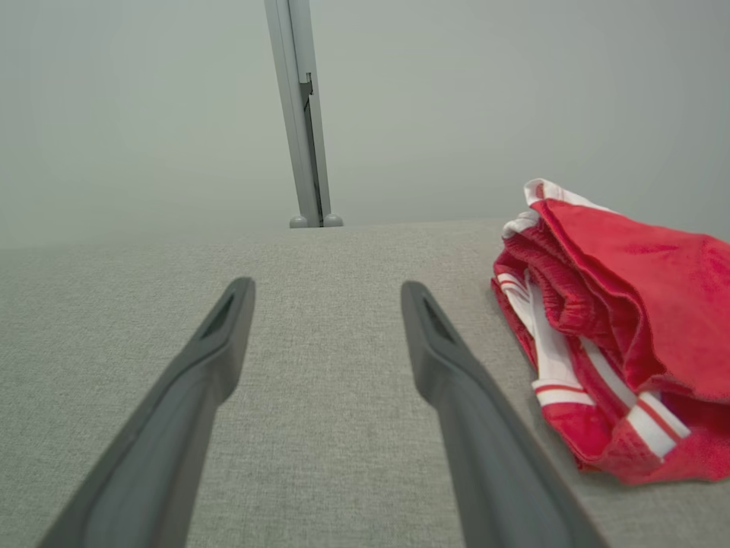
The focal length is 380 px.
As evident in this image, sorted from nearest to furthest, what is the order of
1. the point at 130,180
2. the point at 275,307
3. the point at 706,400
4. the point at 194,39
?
the point at 706,400 → the point at 275,307 → the point at 194,39 → the point at 130,180

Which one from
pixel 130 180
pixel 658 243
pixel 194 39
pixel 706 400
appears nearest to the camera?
pixel 706 400

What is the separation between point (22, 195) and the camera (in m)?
0.732

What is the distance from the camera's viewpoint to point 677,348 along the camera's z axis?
0.179 m

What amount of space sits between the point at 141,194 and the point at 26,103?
0.836 ft

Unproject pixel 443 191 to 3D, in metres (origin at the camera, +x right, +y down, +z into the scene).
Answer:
(0.143, -0.154, 0.704)

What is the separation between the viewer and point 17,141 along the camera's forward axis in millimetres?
664

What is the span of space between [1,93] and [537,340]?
3.106 feet

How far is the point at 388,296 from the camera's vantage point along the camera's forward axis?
311mm

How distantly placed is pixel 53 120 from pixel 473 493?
901 millimetres

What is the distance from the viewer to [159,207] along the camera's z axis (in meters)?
0.739

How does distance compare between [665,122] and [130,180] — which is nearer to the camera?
[665,122]

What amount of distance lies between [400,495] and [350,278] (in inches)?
7.31

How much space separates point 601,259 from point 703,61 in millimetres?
602

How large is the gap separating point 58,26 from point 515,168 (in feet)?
2.663

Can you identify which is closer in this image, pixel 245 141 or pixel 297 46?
pixel 297 46

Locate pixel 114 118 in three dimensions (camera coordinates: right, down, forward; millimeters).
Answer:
(-461, -287, 637)

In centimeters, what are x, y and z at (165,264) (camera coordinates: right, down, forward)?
(-21.4, -1.1, 38.1)

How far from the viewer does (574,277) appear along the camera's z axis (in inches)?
8.88

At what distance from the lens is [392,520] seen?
17.7 cm

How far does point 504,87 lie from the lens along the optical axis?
23.60 inches

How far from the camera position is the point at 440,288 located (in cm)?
31.8

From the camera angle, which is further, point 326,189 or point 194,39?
point 326,189
